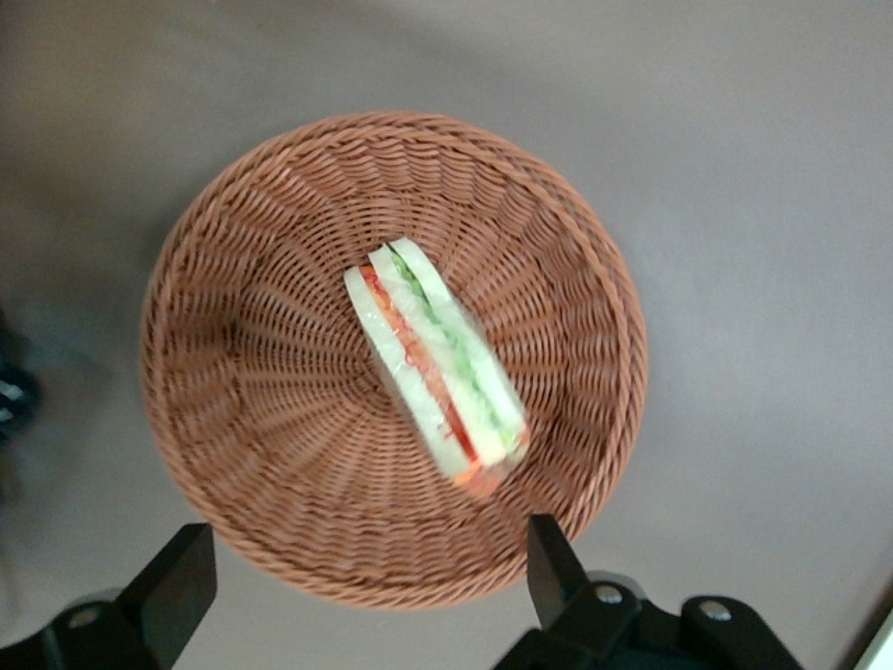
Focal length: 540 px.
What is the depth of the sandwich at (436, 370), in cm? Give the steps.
True span ≈ 4.9 cm
Edges: (398, 392), (486, 342)
Apparent span = √((486 - 398)² + (392 - 342)²) = 101 px
Distance = focal length · true span / apparent span = 540 · 4.9 / 101 = 26.2 cm
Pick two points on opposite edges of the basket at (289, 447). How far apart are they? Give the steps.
True span ≈ 29.2 cm
Edges: (193, 504), (592, 212)
Apparent span = √((592 - 193)² + (504 - 212)²) = 494 px
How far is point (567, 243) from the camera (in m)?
0.306
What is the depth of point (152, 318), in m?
0.310
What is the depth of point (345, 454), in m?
0.363
